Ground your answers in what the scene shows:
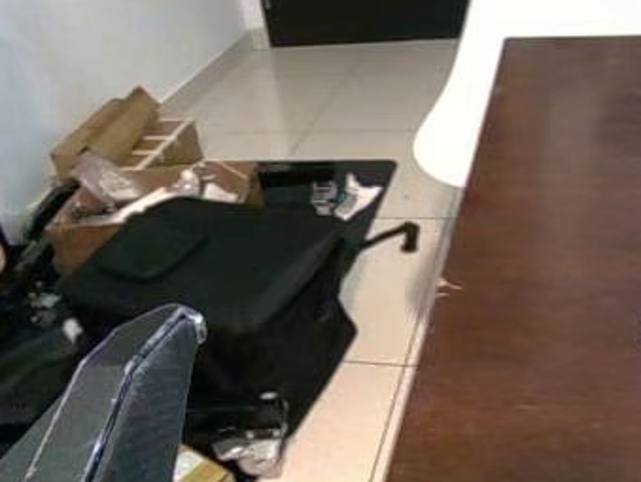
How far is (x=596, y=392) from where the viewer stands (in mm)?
377

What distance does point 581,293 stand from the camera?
17.46 inches

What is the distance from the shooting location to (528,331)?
1.390ft

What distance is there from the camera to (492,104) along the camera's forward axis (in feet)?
2.358

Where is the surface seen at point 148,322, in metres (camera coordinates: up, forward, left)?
(-0.011, 0.106, 0.023)

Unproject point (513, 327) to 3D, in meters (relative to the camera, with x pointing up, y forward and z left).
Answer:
(-0.049, 0.429, -0.110)

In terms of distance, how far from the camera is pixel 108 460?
7.8cm

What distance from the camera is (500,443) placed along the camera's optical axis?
361 mm

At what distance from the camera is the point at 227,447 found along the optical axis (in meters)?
1.273

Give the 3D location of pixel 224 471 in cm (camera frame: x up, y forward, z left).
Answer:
(-34.9, 118.3, 14.3)

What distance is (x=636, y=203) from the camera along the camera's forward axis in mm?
516

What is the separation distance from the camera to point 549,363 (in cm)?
40.0
